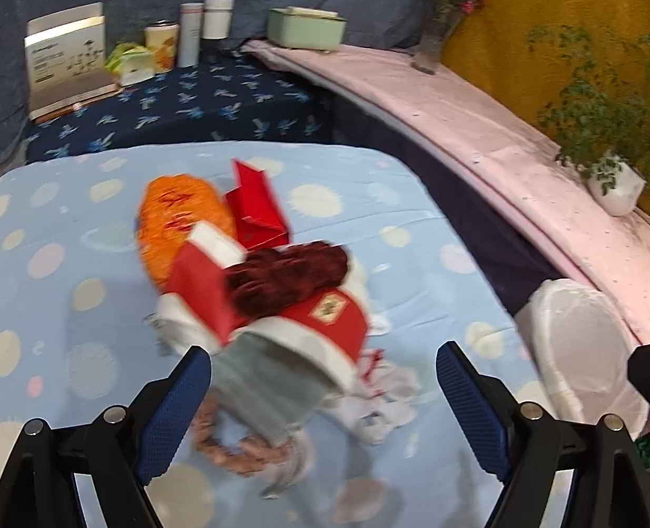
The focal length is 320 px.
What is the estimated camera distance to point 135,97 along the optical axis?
533mm

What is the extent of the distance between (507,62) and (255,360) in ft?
3.94

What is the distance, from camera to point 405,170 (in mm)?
478

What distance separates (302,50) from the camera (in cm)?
73.3

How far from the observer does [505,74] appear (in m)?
0.86

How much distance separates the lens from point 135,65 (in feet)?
1.85

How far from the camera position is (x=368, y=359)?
0.762 ft

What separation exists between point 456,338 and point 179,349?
239mm

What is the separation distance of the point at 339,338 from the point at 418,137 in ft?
1.47

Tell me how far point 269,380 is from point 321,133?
2.408 feet

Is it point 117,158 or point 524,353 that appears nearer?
point 524,353

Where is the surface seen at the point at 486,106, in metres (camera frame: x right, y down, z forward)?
(0.505, -0.485, 0.830)

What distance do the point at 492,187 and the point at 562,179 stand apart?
33.0cm

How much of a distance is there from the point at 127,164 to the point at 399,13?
43.86 inches

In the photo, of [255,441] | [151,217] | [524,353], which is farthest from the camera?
[524,353]

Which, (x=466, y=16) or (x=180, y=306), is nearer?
(x=180, y=306)

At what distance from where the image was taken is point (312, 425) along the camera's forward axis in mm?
207

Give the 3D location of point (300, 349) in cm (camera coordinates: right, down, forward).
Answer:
(-1.4, 5.0, 18.2)

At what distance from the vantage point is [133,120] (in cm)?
47.5

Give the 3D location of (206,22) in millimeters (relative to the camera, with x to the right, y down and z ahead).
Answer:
(-319, -653, 651)

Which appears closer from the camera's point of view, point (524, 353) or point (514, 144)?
point (524, 353)

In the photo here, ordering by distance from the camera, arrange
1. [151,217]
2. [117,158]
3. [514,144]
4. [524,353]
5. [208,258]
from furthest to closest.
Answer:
[514,144] > [117,158] > [524,353] > [151,217] > [208,258]

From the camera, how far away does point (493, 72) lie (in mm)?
903
